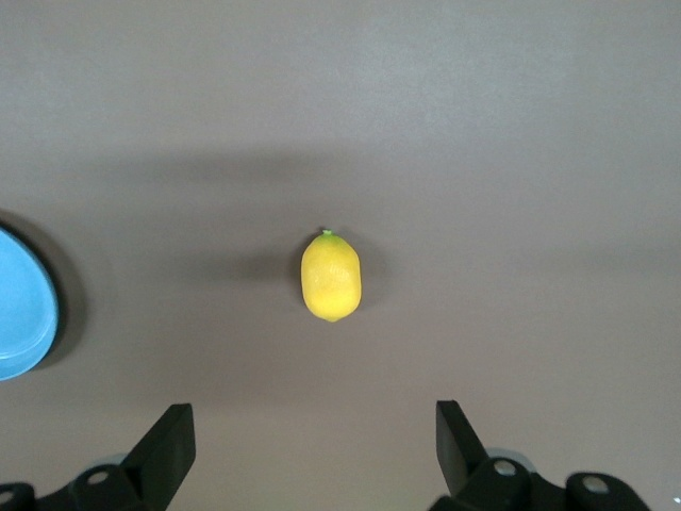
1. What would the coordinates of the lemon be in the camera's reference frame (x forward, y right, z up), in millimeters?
(389, -12, -8)
